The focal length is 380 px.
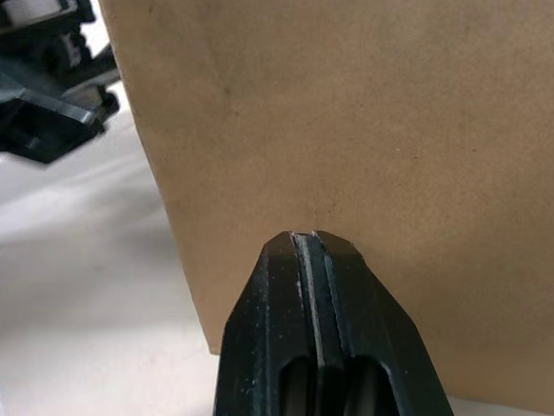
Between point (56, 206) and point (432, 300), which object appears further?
point (56, 206)

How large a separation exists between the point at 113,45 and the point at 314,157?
0.172 feet

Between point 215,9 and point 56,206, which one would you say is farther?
point 56,206

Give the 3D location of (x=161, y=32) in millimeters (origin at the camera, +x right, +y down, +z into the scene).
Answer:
(-25, -38, 80)

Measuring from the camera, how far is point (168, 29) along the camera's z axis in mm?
80

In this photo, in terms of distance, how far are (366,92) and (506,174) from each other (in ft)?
0.11

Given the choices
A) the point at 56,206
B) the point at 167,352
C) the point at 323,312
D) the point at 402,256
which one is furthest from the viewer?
the point at 56,206

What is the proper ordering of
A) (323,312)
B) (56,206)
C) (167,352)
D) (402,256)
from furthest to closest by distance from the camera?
(56,206) → (167,352) → (402,256) → (323,312)

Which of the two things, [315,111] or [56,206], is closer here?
[315,111]

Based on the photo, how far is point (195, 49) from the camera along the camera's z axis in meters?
0.08

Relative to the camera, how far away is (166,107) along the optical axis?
8.9 cm

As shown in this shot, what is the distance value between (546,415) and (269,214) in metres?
0.10

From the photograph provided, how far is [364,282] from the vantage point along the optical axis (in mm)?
71

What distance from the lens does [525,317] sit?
0.301ft

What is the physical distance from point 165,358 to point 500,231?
133mm

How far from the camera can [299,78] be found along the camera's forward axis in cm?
8.1

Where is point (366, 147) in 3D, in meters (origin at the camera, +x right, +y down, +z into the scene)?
(0.020, -0.014, 0.085)

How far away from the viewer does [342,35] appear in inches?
2.93

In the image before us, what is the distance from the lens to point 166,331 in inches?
6.43

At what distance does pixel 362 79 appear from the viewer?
7.8 centimetres

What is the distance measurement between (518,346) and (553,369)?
0.01 m

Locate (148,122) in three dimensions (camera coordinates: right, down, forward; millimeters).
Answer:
(-32, -21, 92)

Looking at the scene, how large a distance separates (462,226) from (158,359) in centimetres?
12.9
